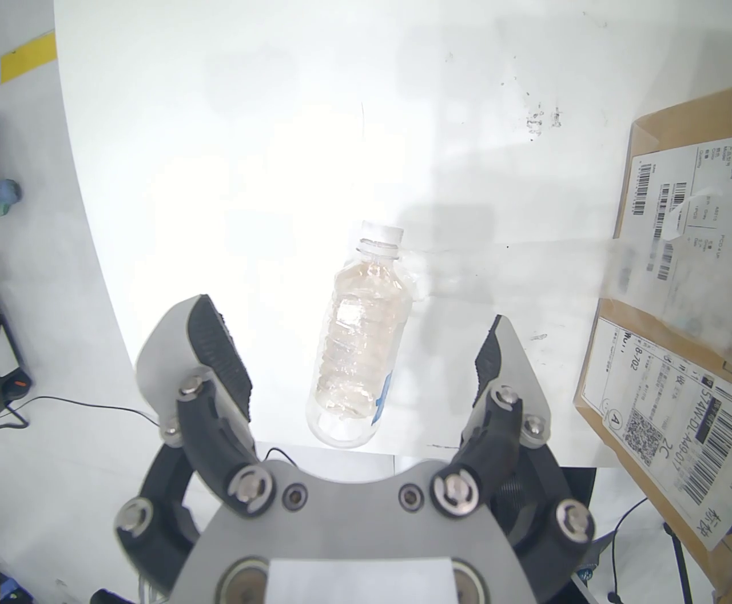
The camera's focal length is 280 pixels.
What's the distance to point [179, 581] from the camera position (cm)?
Its depth is about 4.6 cm.

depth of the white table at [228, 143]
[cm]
Looks like 22.0 cm.

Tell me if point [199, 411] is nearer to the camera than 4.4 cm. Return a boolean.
false

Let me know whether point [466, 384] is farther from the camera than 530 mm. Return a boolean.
false

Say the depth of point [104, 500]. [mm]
About 1497 mm.

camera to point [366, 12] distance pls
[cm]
I'd estimate 17.7 cm.

